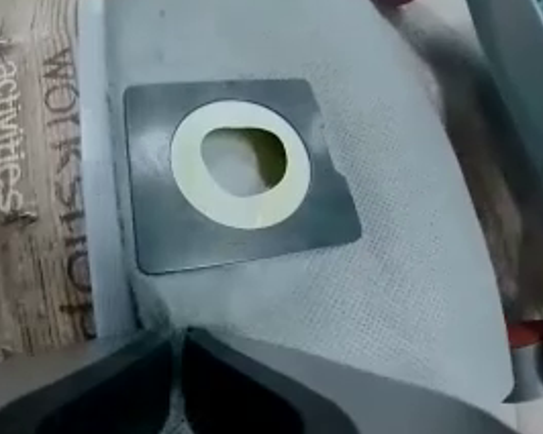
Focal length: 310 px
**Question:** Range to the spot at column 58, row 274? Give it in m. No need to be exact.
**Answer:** 0.12 m

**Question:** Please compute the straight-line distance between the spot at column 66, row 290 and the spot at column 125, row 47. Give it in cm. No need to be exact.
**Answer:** 13 cm

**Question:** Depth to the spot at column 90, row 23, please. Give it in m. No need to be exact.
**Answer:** 0.15 m

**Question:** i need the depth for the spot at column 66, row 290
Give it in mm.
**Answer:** 118 mm

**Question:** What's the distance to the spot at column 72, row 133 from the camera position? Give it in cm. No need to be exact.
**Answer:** 13 cm

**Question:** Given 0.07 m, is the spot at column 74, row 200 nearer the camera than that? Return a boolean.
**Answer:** false

